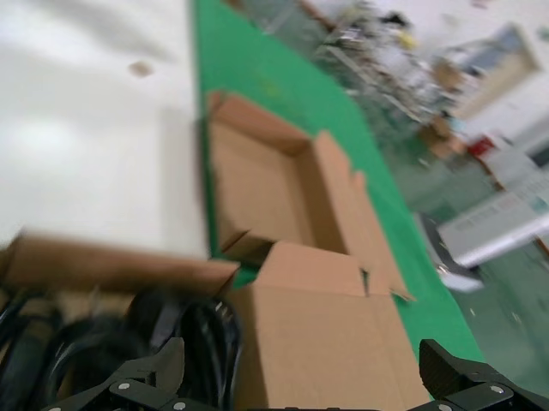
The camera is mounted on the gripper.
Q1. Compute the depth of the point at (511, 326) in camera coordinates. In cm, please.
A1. 316.0

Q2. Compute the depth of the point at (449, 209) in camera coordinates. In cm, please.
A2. 393.4

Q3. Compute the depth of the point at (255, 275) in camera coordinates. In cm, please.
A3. 39.8

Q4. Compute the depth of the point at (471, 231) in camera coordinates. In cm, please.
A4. 228.0

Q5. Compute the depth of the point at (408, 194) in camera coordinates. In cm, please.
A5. 336.8

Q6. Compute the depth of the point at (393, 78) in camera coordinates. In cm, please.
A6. 480.4

